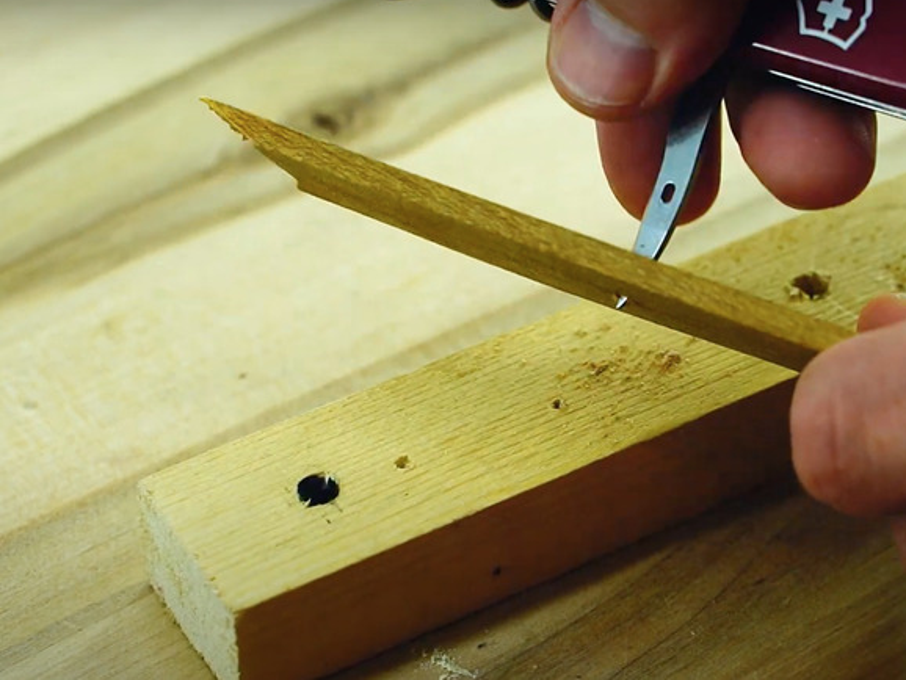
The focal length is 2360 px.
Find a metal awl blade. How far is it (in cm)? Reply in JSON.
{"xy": [679, 163], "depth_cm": 31.8}
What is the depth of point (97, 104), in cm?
39.2
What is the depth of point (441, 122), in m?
0.39
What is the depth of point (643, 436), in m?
0.31
